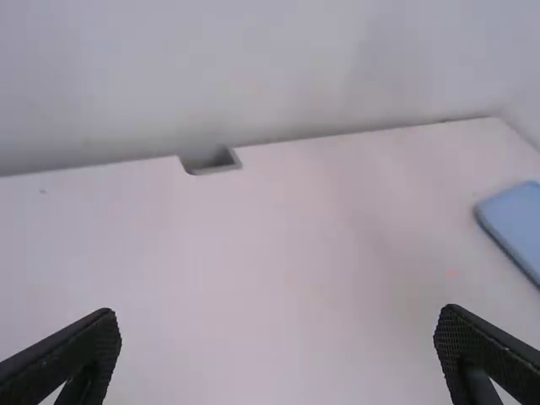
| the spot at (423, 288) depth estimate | 36.5 cm |
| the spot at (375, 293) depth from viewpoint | 33.6 cm |
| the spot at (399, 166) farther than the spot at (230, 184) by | 14.8 cm |
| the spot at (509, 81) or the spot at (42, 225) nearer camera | the spot at (42, 225) |
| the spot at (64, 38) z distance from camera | 23.3 cm |
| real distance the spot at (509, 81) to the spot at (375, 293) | 62.9 cm |
